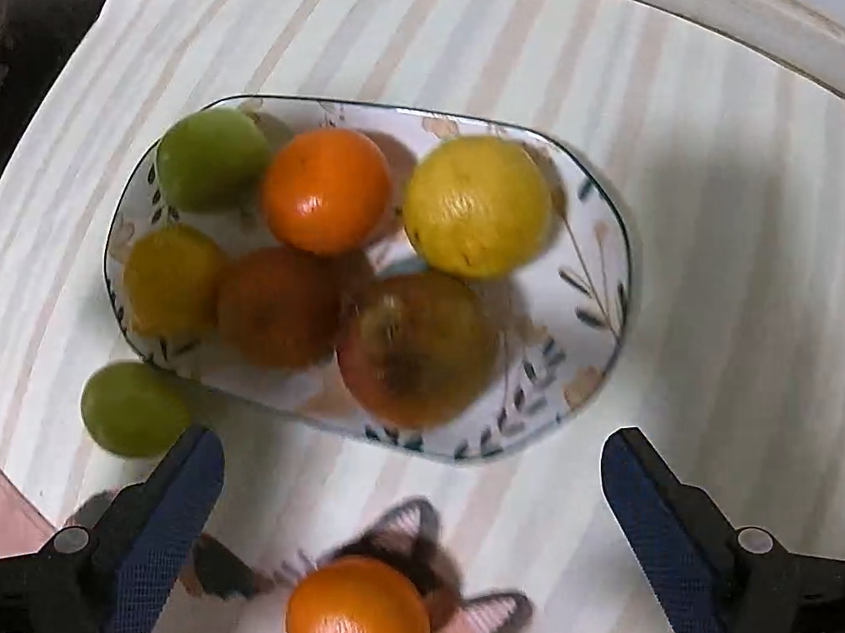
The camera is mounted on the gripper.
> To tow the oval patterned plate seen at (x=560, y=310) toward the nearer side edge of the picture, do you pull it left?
no
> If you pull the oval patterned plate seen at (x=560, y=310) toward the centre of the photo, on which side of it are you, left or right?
left
